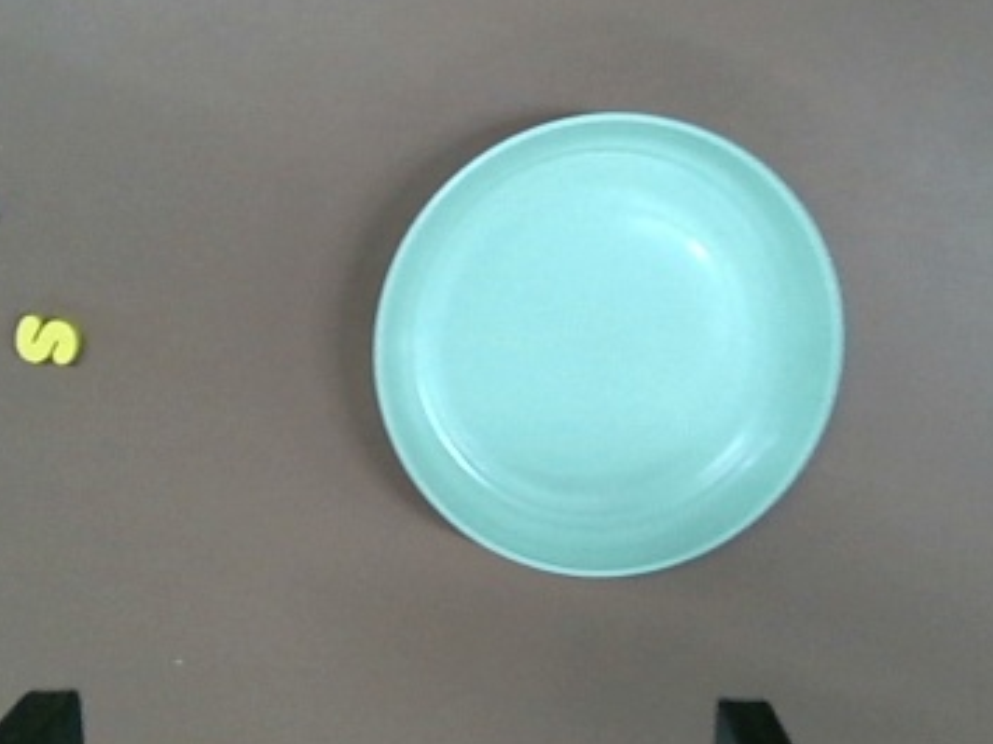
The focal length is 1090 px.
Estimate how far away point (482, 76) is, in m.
0.456
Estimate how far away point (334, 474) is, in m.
0.480
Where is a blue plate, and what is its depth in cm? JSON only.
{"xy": [613, 337], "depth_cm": 47.6}
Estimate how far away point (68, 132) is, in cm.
44.7
